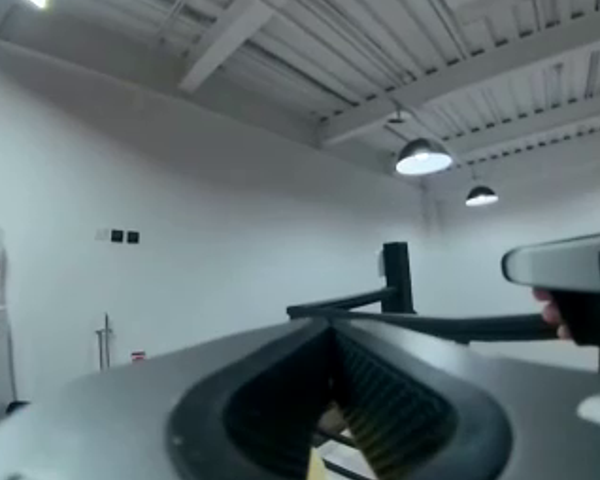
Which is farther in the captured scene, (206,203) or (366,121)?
(366,121)

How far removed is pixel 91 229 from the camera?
1818 millimetres

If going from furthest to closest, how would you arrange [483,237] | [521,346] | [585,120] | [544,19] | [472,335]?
[483,237] → [521,346] → [585,120] → [544,19] → [472,335]

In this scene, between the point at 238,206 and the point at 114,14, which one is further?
the point at 238,206

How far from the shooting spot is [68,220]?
5.604 ft

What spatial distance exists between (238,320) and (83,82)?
2.356m

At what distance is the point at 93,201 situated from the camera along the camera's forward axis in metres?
1.825

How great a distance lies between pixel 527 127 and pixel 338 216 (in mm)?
3105

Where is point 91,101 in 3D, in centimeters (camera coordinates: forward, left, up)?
(175.7, 161.2, 97.8)

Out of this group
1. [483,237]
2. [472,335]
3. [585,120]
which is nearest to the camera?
[472,335]

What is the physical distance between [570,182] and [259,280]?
5719mm

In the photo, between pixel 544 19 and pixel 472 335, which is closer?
pixel 472 335

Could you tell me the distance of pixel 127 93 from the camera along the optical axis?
193.8 cm

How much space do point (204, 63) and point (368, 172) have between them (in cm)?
313.7

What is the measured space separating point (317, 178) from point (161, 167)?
1.913 metres

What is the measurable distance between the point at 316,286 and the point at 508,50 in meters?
3.165

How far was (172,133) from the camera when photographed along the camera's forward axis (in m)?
2.234

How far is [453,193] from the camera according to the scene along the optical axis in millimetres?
5632

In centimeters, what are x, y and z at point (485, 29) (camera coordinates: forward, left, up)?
(170.7, -157.5, 173.0)

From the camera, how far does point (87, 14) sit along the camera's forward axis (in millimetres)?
1501

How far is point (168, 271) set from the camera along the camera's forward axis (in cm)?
221.0

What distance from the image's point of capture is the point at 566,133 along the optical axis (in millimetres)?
3744

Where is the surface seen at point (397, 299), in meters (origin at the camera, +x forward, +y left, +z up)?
(2.065, -0.710, -0.456)
